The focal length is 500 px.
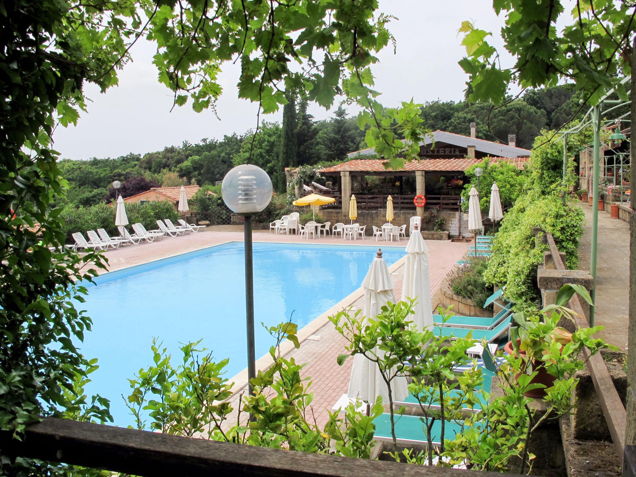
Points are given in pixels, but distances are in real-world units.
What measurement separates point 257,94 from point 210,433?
133 centimetres

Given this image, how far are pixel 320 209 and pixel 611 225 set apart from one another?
13.6 meters

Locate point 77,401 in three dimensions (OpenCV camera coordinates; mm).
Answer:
(-932, 630, 1952)

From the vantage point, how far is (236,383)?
7.12m

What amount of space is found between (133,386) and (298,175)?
2411 cm

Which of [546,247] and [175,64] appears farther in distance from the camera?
[546,247]

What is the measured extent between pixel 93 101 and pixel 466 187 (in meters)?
18.8

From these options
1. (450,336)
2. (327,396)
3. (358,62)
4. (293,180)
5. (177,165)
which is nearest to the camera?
(358,62)

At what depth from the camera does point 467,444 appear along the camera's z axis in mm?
1972

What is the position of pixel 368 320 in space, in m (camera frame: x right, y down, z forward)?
(0.21, 0.35, 2.13)

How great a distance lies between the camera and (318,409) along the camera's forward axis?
6168 mm

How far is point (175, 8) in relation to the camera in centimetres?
253

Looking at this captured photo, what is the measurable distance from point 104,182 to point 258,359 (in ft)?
121

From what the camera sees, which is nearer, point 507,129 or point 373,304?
point 373,304

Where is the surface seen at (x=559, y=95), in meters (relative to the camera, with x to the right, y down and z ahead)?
(19.53, -11.55, 40.75)

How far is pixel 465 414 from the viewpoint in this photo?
16.6ft

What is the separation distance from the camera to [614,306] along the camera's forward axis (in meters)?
5.82

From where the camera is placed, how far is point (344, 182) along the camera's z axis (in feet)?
77.4

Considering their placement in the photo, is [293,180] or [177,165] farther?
[177,165]

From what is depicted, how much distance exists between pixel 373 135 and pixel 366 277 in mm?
3564

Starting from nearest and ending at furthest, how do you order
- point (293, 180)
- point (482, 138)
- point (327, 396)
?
1. point (327, 396)
2. point (293, 180)
3. point (482, 138)

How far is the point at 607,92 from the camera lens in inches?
82.1

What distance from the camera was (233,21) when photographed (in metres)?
2.15
